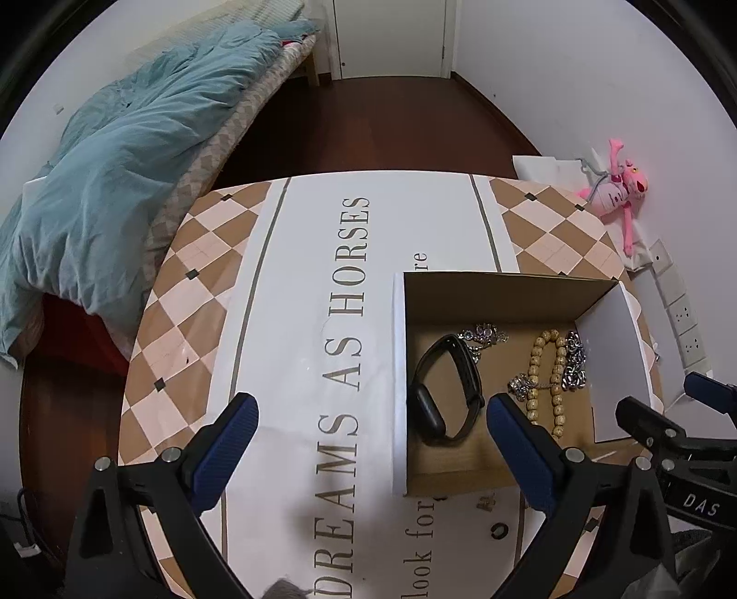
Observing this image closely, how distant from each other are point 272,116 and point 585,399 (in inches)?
74.15

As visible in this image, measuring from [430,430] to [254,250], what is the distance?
23.0cm

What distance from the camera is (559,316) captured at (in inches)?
7.91

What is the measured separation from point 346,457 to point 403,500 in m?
0.051

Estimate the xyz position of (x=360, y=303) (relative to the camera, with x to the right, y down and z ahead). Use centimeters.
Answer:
(-0.8, -0.8, 23.2)

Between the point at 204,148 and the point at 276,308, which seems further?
the point at 204,148

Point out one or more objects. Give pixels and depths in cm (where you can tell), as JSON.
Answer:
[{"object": "teal duvet", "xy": [115, 175]}, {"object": "silver chain", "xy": [574, 363]}, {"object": "open cardboard box", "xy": [398, 368], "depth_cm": 13.5}, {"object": "black wristband", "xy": [445, 386], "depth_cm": 19.7}, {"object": "wooden bead bracelet", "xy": [545, 373]}, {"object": "small ring", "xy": [499, 531]}]

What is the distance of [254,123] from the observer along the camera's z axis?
4.324 feet

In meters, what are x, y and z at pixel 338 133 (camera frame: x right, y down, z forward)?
(-0.156, -0.871, 1.172)

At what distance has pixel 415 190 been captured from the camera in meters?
0.295

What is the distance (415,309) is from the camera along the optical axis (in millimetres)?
196

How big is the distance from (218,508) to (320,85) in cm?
235.0

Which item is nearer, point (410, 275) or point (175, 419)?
point (410, 275)

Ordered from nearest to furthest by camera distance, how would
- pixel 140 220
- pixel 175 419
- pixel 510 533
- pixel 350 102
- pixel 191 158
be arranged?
1. pixel 510 533
2. pixel 175 419
3. pixel 140 220
4. pixel 191 158
5. pixel 350 102

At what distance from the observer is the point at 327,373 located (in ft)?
0.679

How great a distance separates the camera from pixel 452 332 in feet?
0.701

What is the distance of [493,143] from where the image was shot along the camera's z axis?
3.698ft

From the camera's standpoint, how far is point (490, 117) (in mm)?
1284
